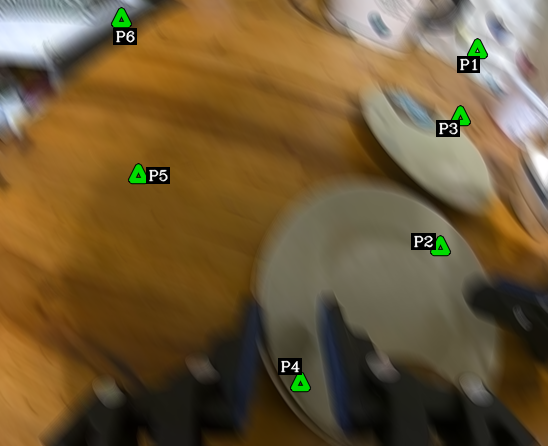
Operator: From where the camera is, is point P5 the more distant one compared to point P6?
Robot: no
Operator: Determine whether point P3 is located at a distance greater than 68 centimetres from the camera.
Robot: no
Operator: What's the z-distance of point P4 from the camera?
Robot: 10.9 centimetres from the camera.
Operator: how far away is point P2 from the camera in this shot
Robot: Maybe 17.9 centimetres.
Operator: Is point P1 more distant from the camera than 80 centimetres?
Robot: no
